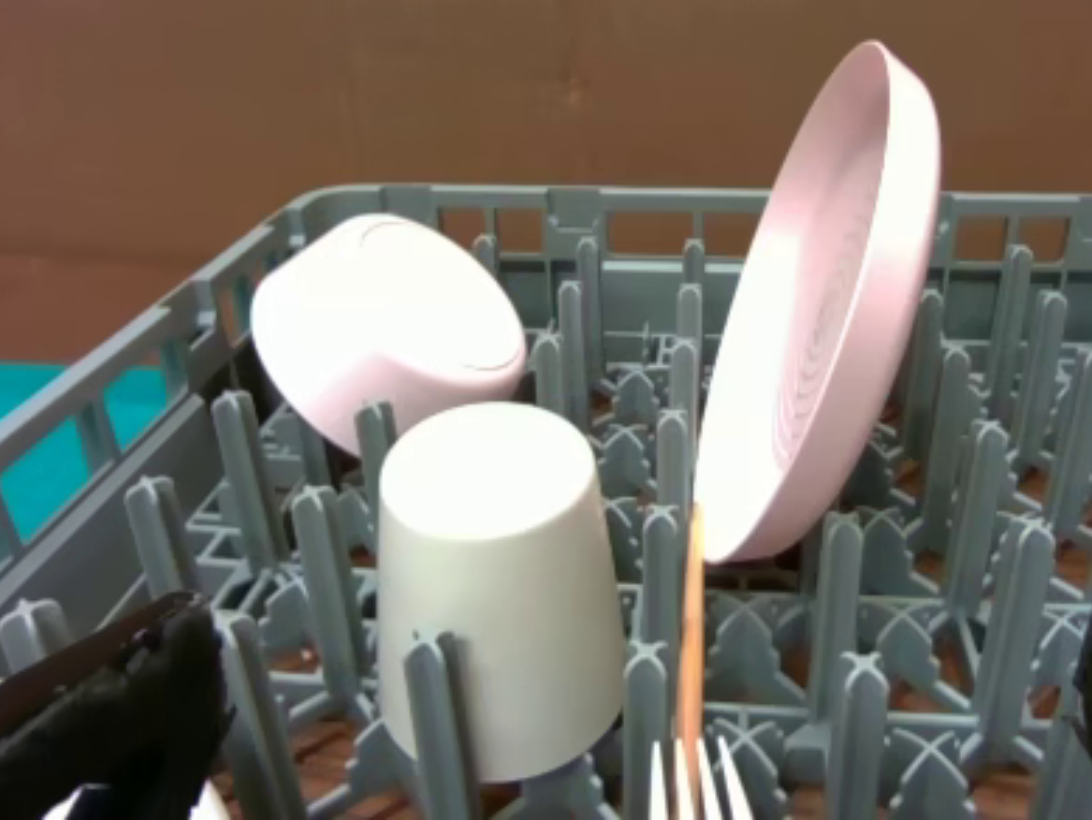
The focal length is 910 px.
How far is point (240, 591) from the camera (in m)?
0.347
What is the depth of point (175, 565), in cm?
28.5
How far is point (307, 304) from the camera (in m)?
0.353
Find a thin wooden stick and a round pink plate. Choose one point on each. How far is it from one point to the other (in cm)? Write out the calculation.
Thin wooden stick: pixel (689, 723), depth ≈ 23.6 cm
Round pink plate: pixel (837, 259), depth ≈ 36.3 cm
Gap in the image plane ≈ 14.3 cm
Depth gap = 36.3 - 23.6 = 12.7 cm
Distance = √(gap in the image plane² + depth gap²) = √(14.3² + 12.7²) = 19.1 cm
